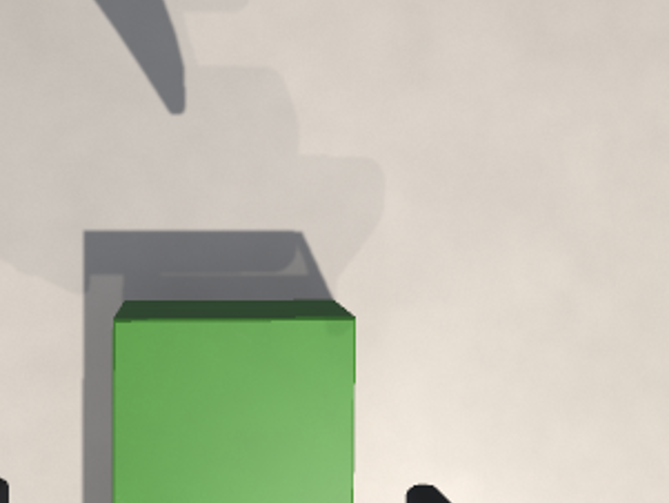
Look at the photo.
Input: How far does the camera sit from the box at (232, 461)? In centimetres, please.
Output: about 22.3 cm
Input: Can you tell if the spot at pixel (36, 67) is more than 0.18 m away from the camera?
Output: yes
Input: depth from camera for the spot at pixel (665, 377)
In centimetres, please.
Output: about 28.8 cm
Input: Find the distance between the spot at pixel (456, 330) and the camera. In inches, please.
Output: about 10.7 in
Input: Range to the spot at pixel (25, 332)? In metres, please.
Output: about 0.244 m
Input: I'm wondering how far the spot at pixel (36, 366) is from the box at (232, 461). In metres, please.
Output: about 0.077 m
